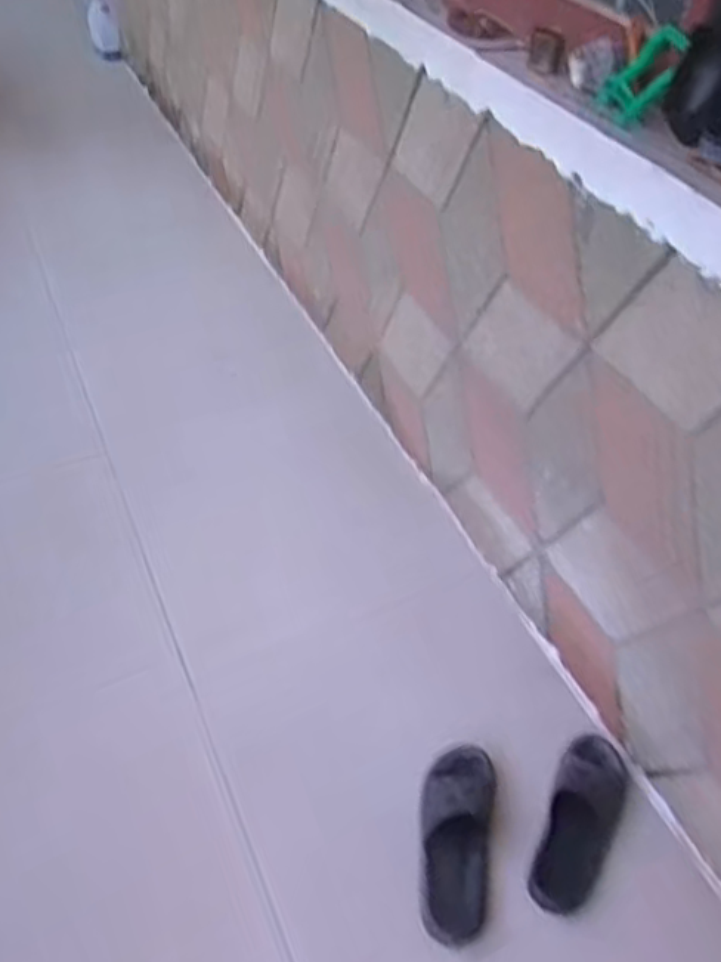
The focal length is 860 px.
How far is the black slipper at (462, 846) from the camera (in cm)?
128.8
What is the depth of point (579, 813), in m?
1.29
